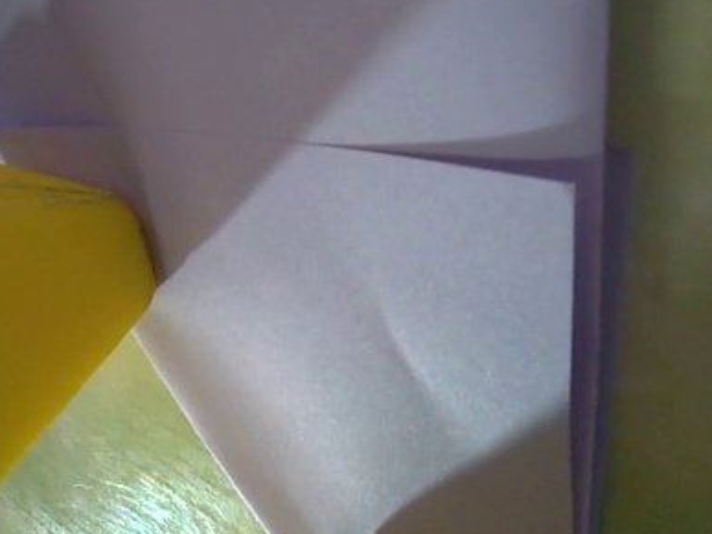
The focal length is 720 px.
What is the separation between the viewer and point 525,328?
0.066 meters

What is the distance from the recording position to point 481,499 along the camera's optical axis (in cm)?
7.5

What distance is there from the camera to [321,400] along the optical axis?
0.085m

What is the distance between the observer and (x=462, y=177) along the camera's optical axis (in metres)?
0.066

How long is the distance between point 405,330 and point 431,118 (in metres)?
0.022

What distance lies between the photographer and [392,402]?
0.257ft

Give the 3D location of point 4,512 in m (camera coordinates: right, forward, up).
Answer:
(-0.084, 0.164, -0.059)

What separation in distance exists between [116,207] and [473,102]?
5.0 cm

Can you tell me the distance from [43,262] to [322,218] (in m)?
0.032

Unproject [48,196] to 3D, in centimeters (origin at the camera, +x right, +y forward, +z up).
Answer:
(-3.7, 8.6, 0.9)

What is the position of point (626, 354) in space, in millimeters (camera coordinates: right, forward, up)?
(23, 61, -7)

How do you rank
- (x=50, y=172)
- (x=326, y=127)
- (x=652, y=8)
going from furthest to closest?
(x=50, y=172) → (x=326, y=127) → (x=652, y=8)

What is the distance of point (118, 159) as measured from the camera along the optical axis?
0.094 m

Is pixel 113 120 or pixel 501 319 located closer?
pixel 501 319

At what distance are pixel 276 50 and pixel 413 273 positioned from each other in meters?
0.027

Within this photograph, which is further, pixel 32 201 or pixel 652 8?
pixel 32 201

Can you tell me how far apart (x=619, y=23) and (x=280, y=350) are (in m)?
0.051

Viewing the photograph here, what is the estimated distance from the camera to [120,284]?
9.0 centimetres

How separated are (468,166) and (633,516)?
35 mm

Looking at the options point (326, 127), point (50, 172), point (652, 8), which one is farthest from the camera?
point (50, 172)

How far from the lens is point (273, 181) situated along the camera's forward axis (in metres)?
0.080

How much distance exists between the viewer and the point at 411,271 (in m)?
0.072

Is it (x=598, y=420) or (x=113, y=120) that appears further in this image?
(x=113, y=120)
